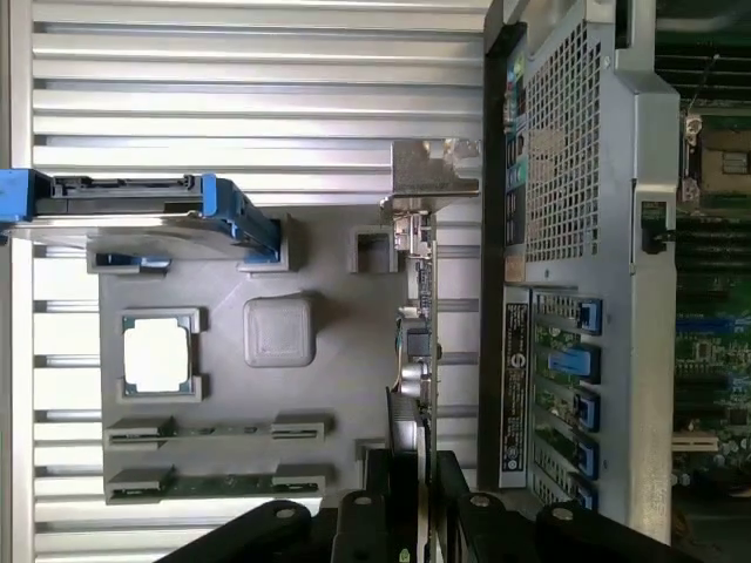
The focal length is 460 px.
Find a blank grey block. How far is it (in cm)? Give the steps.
Location: (279, 331)
Endpoints: (243, 334), (313, 329)
Apparent size = √((313 − 243)² + (334 − 329)²) = 70 px
Actual size ≈ 3.0 cm
Depth = focal length × actual size ÷ apparent size = 460 × 3.0 ÷ 70 = 19.7 cm
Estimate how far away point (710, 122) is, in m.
0.325
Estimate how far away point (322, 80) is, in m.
0.340
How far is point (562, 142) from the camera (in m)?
0.236
